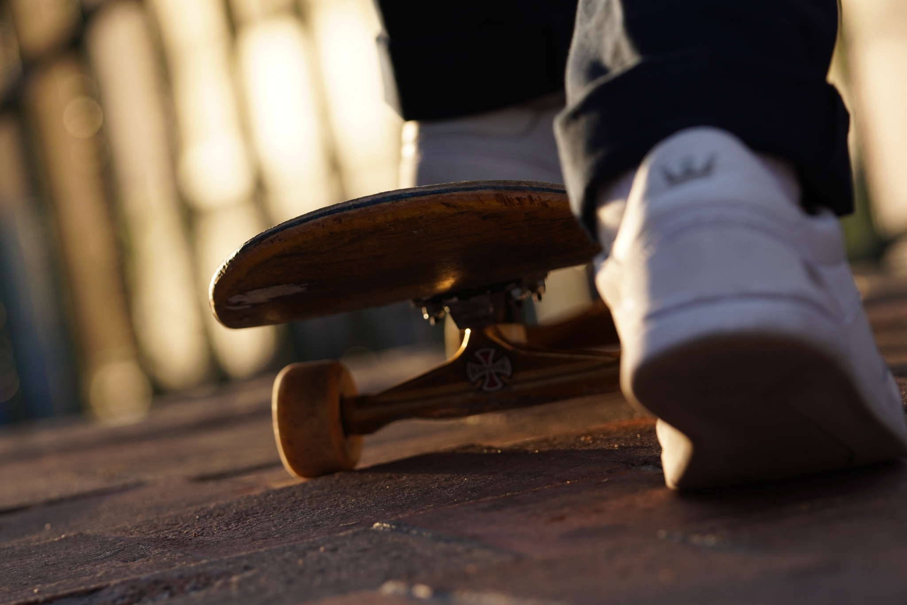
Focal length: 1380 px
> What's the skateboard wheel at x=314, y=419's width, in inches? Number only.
1.3
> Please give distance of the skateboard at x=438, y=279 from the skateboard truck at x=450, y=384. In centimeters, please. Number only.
7.0
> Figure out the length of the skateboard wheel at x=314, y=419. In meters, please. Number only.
0.057
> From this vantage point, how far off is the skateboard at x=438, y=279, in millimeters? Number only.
661
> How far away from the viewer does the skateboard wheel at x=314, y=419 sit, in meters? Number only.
0.689
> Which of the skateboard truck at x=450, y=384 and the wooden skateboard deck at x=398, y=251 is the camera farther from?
skateboard truck
